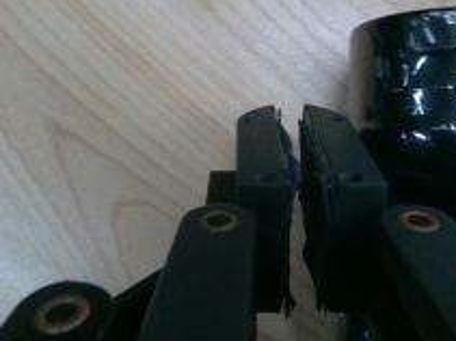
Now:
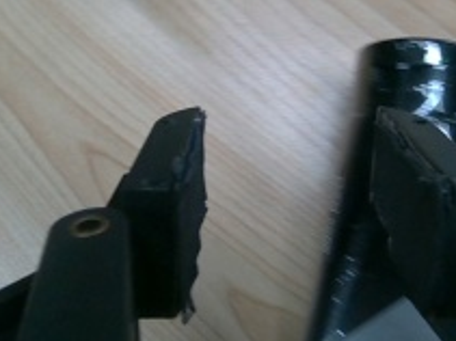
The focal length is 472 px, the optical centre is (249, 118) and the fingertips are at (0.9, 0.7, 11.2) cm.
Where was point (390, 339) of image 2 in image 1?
out of view
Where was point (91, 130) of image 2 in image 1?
[60, 104]
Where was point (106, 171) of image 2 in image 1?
[77, 157]
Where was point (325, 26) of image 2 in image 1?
out of view
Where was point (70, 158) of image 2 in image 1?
[32, 139]
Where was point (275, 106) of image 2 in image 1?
[296, 84]
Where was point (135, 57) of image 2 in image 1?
[117, 11]
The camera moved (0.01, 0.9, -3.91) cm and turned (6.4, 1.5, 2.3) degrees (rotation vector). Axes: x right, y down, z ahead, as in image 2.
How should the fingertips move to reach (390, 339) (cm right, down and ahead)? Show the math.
Same point in image 1: out of view, so can't triangulate
Estimated depth ≈ 12.3 cm
Right of the camera = (x - centre x) * depth / focal length = (390 - 249) * 12.3 / 472 = 3.7 cm
Down from the camera = (y - centre y) * depth / focal length = (339 - 118) * 12.3 / 472 = 5.8 cm
From the fingertips = (right, down, depth) - fingertips = (3.7, 5.8, 12.3) - (0.9, 0.7, 11.2) = (2.8, 5.1, 1.1) cm
If I closed now, would that point be between the fingertips? no
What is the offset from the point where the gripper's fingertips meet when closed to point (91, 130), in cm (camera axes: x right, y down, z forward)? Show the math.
Same point in image 1: (60, 104)
Lens distortion: small
With the camera's turn undone = (60, 104) rotated by (-6.4, -1.5, -2.3) degrees = (45, 165)
Shift in x = 45 - 91 = -46 px
Pixels from centre = 45 - 249 = -204 px
Depth = (focal length * move right - pixels from centre * move ahead) / shift = (472 * 0.01 - (-204) * (-3.91)) / (-46) = (4.72 - 797.64) / (-46) = -792.92 / (-46) = 17.2 cm
Right of the camera = (x - centre x) * depth / focal length = (91 - 249) * 17.2 / 472 = -5.8 cm
Down from the camera = (y - centre y) * depth / focal length = (130 - 118) * 17.2 / 472 = 0.4 cm
From the fingertips = (right, down, depth) - fingertips = (-5.8, 0.4, 17.2) - (0.9, 0.7, 11.2) = (-6.7, -0.3, 6.0) cm
If I closed now, would that point be between the fingertips? no
